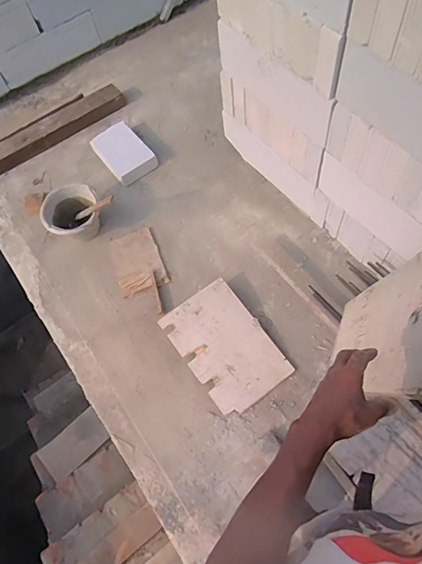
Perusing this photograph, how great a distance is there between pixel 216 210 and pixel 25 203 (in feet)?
2.953

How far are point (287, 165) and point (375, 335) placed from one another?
91.8cm

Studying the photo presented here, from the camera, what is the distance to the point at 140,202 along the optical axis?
2.039 m

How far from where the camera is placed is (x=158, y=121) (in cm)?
216.2

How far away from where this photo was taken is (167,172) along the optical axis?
2.097 metres

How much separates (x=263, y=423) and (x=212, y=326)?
1.245 ft

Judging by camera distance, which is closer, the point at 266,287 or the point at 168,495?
the point at 168,495

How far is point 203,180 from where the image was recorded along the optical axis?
6.751 feet

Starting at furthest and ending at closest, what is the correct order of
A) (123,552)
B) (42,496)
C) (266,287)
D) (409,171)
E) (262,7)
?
(42,496)
(123,552)
(266,287)
(262,7)
(409,171)

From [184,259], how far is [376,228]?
0.795 meters

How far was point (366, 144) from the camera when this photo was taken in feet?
4.104

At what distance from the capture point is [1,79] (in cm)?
234.6

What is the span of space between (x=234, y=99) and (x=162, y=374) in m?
1.183

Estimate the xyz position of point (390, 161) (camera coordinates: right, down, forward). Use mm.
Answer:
(512, -341, 1189)

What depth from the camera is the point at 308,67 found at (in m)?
1.304

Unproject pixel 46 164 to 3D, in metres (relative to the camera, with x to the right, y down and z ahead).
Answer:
(-0.827, -0.592, 2.107)

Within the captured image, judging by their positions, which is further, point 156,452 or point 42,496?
point 42,496

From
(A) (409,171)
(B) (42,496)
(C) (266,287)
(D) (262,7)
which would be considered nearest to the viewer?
(A) (409,171)

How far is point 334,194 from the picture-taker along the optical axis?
5.019 ft

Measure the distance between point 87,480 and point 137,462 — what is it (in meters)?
1.077

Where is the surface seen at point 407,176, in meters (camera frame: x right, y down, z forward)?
(0.549, -0.295, 1.167)

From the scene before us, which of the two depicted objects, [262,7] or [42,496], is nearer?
[262,7]

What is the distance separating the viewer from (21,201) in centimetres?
202.5
